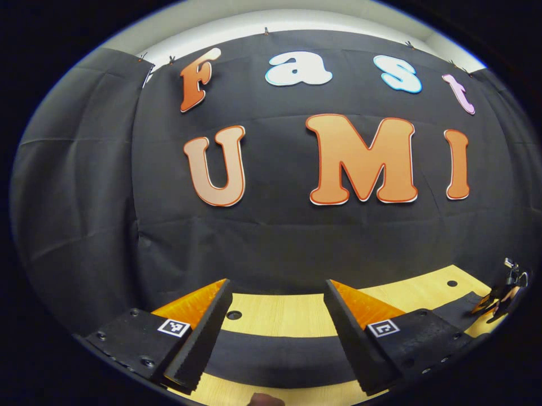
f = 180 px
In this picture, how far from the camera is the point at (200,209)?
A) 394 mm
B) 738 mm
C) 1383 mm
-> B
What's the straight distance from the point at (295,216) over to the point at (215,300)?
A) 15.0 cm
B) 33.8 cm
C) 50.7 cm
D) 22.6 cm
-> C
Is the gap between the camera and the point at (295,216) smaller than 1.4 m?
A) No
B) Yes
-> B
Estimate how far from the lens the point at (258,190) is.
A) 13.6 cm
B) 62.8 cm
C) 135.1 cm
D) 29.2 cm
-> B
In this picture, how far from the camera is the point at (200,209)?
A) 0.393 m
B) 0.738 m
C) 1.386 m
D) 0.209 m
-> B
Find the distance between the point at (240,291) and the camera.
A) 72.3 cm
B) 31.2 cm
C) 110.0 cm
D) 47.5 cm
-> A
